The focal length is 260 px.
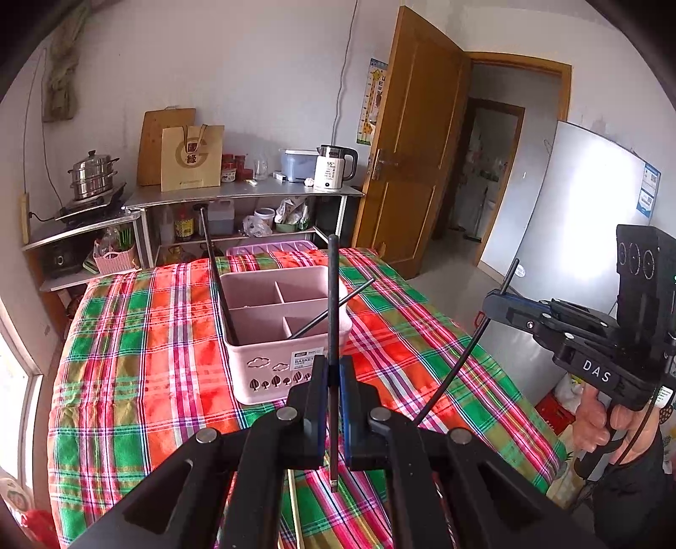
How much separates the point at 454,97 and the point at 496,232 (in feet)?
5.585

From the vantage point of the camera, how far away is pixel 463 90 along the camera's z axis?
1246 millimetres

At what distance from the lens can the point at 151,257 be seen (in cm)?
99.3

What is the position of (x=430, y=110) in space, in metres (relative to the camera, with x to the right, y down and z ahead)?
(0.592, -1.148, 1.231)

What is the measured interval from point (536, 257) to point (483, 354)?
26.28 inches

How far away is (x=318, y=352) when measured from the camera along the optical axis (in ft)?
0.989

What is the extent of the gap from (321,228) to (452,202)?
7.688 ft

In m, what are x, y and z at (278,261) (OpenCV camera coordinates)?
(-0.137, -0.082, 0.610)

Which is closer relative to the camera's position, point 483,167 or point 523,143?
point 523,143

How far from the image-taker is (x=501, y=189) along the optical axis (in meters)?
2.271

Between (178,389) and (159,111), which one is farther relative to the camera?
(159,111)

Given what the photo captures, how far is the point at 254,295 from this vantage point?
1.070ft

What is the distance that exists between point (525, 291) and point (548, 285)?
114 mm

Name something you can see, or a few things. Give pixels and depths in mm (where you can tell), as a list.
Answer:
- red-green plaid cloth (135, 380): 280 mm
- metal shelf (245, 190): 1111 mm
- wooden door (418, 139): 1328 mm
- fridge (583, 211)
- steamer pot (93, 175)
- upright dark chopstick (334, 296): 111 mm

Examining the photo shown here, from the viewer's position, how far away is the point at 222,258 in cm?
59.2

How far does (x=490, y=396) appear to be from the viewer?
1.207 ft

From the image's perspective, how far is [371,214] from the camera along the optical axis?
1.483m

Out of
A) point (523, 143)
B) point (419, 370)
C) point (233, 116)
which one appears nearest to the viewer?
point (419, 370)
